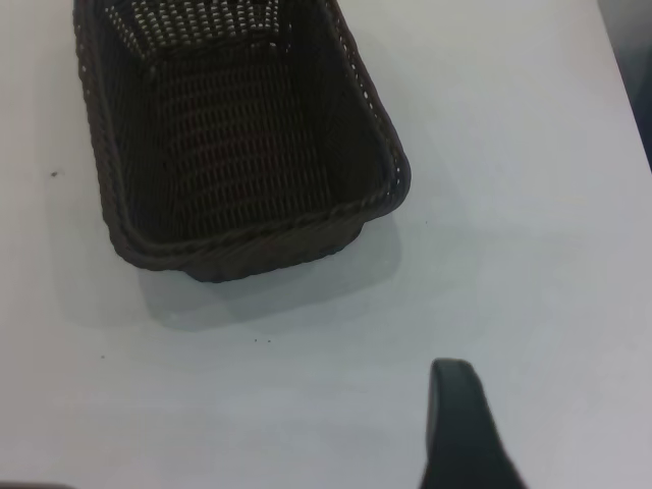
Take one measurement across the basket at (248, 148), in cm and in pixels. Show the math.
Physical size ≈ 19.2 cm
Opposite edges: (94, 150), (380, 102)
Apparent size = √((380 − 94)² + (150 − 102)²) = 290 px
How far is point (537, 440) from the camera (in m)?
0.42
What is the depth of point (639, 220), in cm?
51.1
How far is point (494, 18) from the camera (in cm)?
62.9
